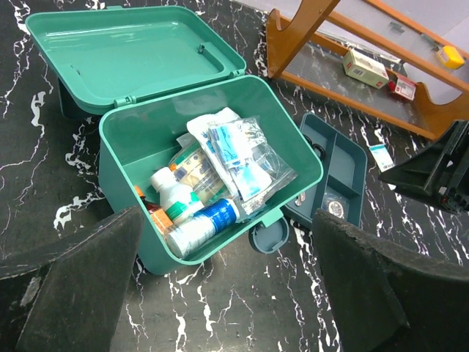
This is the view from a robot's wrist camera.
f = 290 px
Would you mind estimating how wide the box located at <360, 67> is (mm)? 57 mm.
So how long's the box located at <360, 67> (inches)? 4.9 in.
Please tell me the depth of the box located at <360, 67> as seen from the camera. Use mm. 676 mm.
